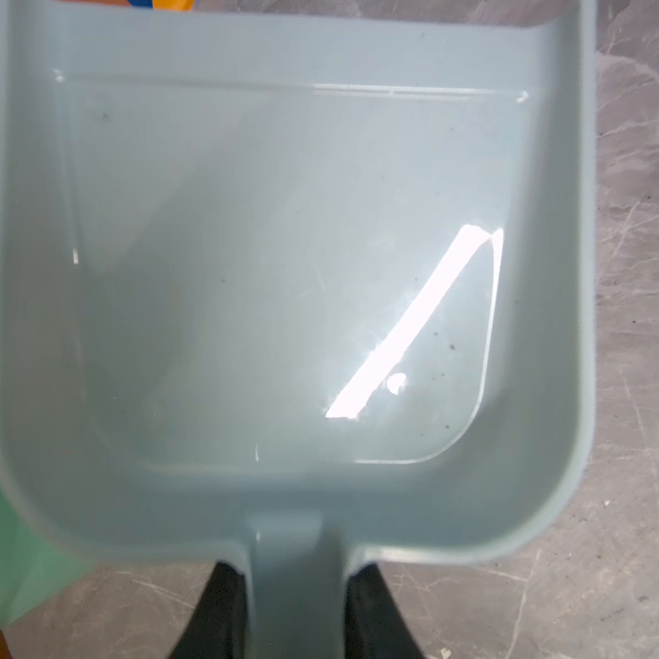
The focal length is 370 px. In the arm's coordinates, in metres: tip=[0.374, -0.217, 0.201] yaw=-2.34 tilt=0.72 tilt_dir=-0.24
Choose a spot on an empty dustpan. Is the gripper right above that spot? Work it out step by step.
Empty dustpan: pixel (281, 286)
Where the gripper would land: (292, 536)
Error right in the image ≈ 0.005 m (as if seen from straight overhead; perspective puts the point's pixel left of the landing spot)
Error up in the image ≈ 0.056 m
Image right, in the arm's axes = (cos(yaw), sin(yaw)) = (cos(-2.34), sin(-2.34)) = (-0.696, -0.718)
Image up, in the arm's axes = (-sin(yaw), cos(yaw)) = (0.718, -0.696)
Move = error right * image right + error up * image up = 0.005 * (-0.696, -0.718) + 0.056 * (0.718, -0.696) = (0.037, -0.043) m
Target = tip + move = (0.374, -0.217) + (0.037, -0.043) = (0.411, -0.260) m
Length of the move = sqrt(0.037^2 + (-0.043)^2) = 0.057 m
Lined up (within 0.02 m)? 0.057 >= 0.02, so no
